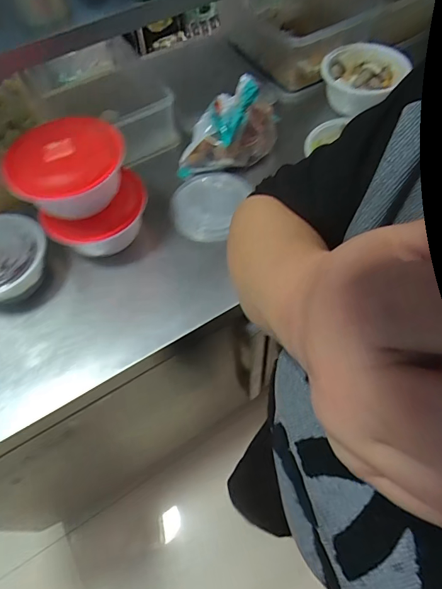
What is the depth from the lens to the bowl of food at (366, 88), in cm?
87.0
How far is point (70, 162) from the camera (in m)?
0.605
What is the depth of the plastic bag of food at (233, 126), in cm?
78.5
